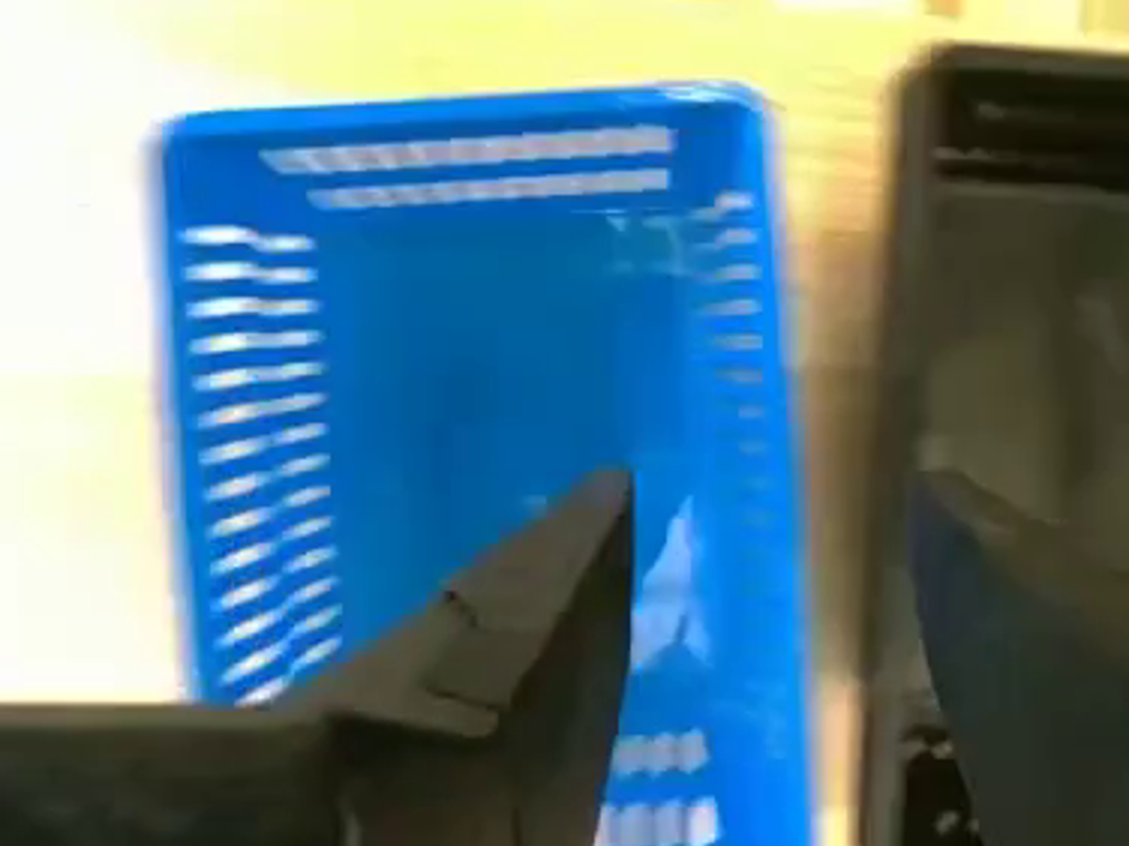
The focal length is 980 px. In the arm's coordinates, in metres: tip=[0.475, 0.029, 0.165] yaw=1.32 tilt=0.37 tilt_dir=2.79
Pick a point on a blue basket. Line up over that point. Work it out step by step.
Blue basket: at (481, 385)
Going straight down, the gripper lands at: (720, 434)
Offset right in the picture ≈ -0.058 m
Offset up in the picture ≈ 0.012 m
Picture right, in the arm's axes = (cos(yaw), sin(yaw)) = (cos(1.32), sin(1.32)) = (0.248, 0.969)
Picture up, in the arm's axes = (-sin(yaw), cos(yaw)) = (-0.969, 0.248)
Move = offset right × picture right + offset up × picture up = -0.058 × (0.248, 0.969) + 0.012 × (-0.969, 0.248) = (-0.026, -0.053) m
Target = tip + move = (0.475, 0.029) + (-0.026, -0.053) = (0.449, -0.024) m
Length of the move = √((-0.026)² + (-0.053)²) = 0.059 m
Lined up already (within 0.02 m)? 0.059 ≥ 0.02, so no
